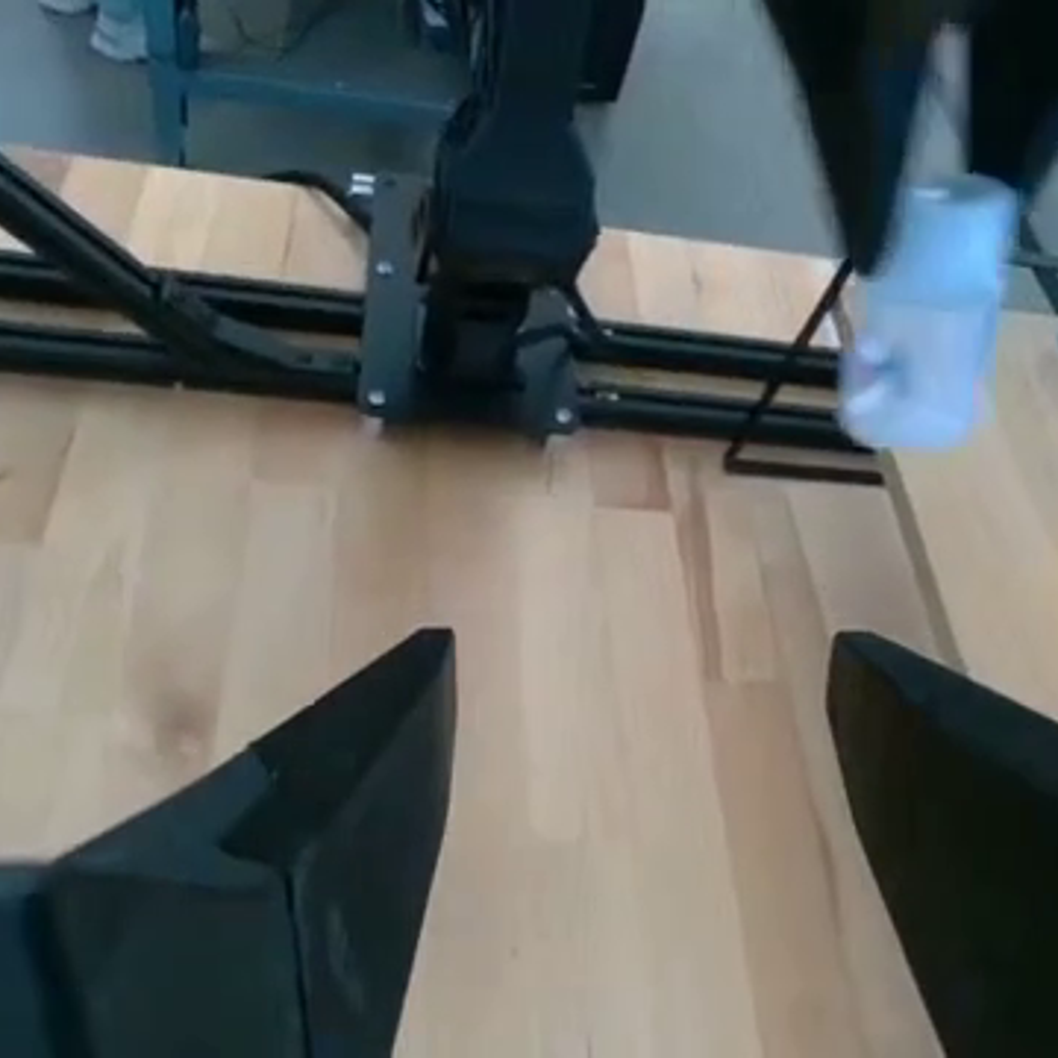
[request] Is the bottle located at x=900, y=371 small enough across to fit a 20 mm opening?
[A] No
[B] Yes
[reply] [A] No
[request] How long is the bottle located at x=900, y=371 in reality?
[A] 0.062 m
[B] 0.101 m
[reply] [A] 0.062 m
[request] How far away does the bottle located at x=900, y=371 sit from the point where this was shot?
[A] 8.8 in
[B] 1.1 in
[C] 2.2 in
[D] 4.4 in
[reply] [A] 8.8 in
